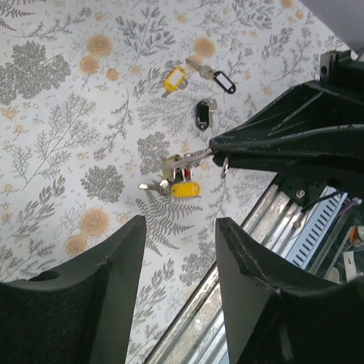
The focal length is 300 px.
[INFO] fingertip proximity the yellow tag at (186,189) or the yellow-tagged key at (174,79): The yellow tag.
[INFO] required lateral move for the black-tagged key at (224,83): Right.
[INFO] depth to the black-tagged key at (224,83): 519 mm.
